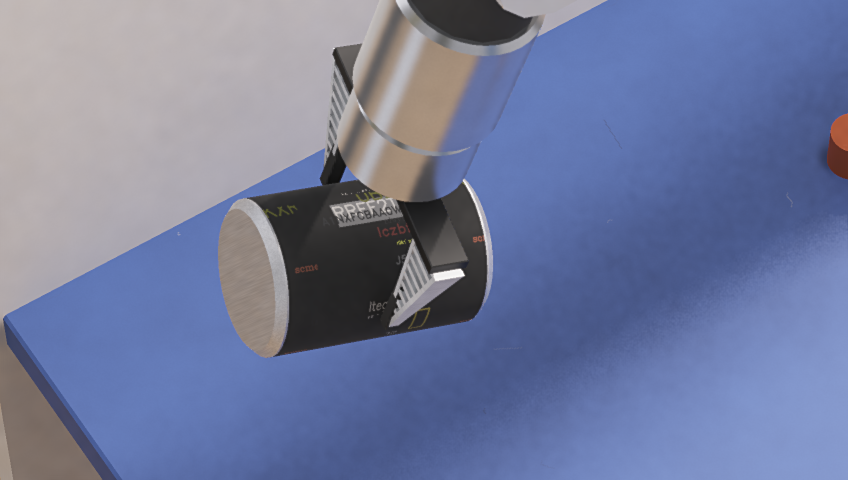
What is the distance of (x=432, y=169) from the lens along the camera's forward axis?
5.648 ft

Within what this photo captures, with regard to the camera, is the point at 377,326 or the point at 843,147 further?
the point at 843,147

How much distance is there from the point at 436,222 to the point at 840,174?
0.530 m

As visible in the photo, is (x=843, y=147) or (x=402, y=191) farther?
(x=843, y=147)

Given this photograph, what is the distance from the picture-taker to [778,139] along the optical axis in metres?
2.237

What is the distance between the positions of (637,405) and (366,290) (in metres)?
0.379

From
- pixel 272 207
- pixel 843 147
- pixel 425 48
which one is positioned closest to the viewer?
pixel 425 48

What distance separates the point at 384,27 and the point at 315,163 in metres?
0.560

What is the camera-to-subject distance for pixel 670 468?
2113 millimetres

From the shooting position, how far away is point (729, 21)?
89.97 inches

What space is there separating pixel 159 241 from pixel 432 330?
164 millimetres

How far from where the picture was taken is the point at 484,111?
5.545 feet

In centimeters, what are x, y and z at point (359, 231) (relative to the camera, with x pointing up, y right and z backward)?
(0.4, -2.9, -179.1)

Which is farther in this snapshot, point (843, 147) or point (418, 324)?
point (843, 147)

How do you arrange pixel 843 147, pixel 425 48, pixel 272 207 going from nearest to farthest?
pixel 425 48
pixel 272 207
pixel 843 147

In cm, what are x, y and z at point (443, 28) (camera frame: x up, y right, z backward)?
(8.9, 0.8, -165.0)

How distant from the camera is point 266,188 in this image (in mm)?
2219

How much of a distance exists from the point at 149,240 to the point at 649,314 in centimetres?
28.2

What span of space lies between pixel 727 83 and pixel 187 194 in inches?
12.61

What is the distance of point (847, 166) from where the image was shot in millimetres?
2211

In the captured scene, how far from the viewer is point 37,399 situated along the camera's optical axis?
2254 mm

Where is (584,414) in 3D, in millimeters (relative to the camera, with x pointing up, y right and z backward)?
(-94, 87, -2133)

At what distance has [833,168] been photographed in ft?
7.287
